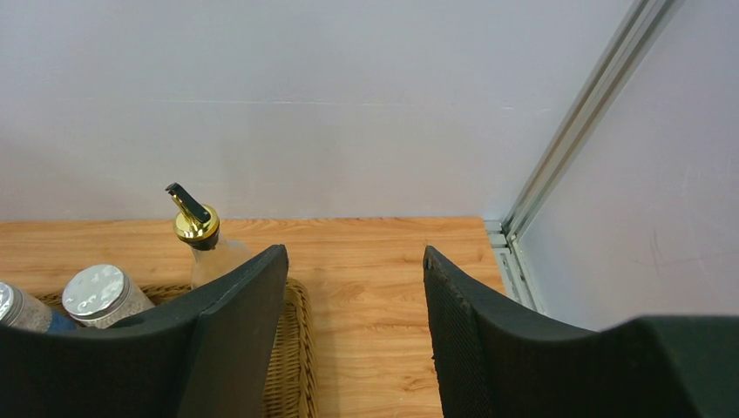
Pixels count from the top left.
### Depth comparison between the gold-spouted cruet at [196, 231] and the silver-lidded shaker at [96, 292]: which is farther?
The silver-lidded shaker

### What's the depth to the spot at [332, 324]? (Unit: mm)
About 537 mm

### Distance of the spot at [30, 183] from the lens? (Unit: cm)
About 54.5 cm

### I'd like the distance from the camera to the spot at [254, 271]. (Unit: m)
About 0.112 m

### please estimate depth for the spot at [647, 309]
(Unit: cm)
About 42.0 cm

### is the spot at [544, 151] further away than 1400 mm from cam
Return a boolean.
False

